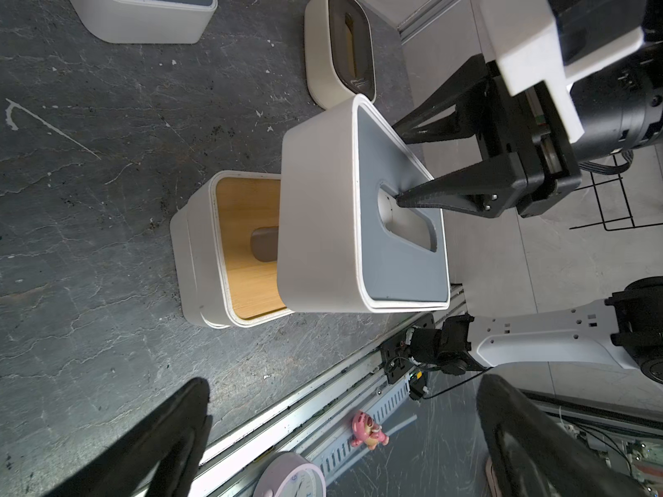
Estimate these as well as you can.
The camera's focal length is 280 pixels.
Of pixel <123, 68> and the grey-lidded tissue box at <323, 214>, the one nearer the lens is the grey-lidded tissue box at <323, 214>.
From the viewpoint of this photo, the bamboo-lidded tissue box at <246, 240> is 240 mm away.
Pixel <93, 118> sits 275 mm from the camera.
Seen from the camera, pixel <407, 253> lies at a depth of 182 mm.
Comparing pixel <657, 224> with pixel <270, 100>, the object at greater depth is pixel <657, 224>.
